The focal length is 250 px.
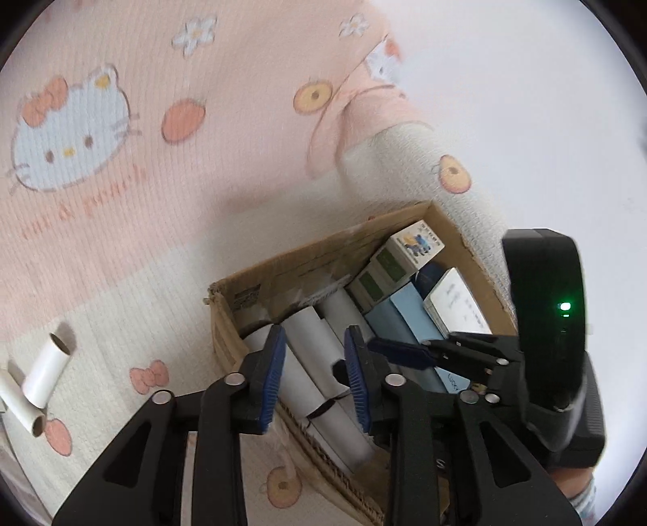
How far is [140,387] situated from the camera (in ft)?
0.81

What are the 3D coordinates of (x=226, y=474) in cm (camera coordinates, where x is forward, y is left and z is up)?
(4.3, 2.3, -5.0)

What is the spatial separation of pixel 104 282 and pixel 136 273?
0.205 feet

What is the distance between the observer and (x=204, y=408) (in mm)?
64

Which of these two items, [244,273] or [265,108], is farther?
[265,108]

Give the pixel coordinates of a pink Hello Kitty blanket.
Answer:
(121, 134)

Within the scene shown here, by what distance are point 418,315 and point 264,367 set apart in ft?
0.72

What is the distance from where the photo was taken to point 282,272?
191mm

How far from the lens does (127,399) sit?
229 millimetres

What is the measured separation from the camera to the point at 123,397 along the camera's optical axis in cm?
22.7

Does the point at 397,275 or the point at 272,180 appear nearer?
the point at 397,275

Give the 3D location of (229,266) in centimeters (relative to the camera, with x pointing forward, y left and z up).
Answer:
(36.2, 13.4, 0.6)

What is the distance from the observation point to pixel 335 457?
0.804 ft

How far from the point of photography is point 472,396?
0.07 m

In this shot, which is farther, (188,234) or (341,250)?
(188,234)

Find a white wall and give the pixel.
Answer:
[526, 101]

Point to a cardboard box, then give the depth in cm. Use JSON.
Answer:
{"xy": [307, 259], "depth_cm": 20.3}

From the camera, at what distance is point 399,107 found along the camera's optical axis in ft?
1.05

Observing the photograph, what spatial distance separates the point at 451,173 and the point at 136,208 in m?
0.45

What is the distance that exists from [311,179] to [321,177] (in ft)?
0.08
